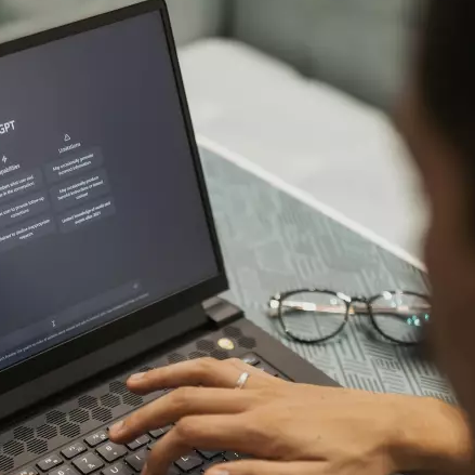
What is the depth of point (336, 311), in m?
1.036
